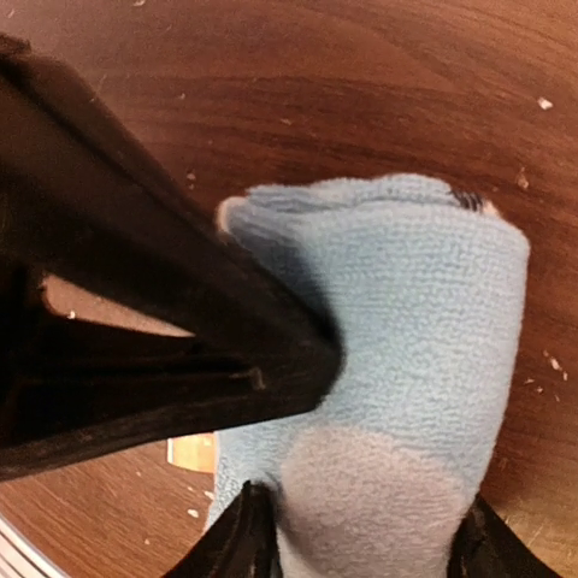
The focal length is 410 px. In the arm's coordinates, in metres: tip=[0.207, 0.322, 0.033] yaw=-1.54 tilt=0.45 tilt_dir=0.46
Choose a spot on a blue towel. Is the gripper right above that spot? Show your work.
Blue towel: pixel (375, 475)
Going straight down, the gripper lands at: (357, 505)
Offset right in the picture ≈ 0.008 m
Offset up in the picture ≈ 0.019 m
Picture right, in the arm's axes = (cos(yaw), sin(yaw)) = (cos(-1.54), sin(-1.54)) = (0.031, -1.000)
Picture up, in the arm's axes = (-sin(yaw), cos(yaw)) = (1.000, 0.031)
Move = offset right × picture right + offset up × picture up = 0.008 × (0.031, -1.000) + 0.019 × (1.000, 0.031) = (0.019, -0.007) m
Goal = tip + move = (0.207, 0.322) + (0.019, -0.007) = (0.226, 0.315) m
Distance to move = √(0.019² + (-0.007)²) = 0.02025 m
Lined up (within 0.02 m)? 0.02025 ≥ 0.02, so no
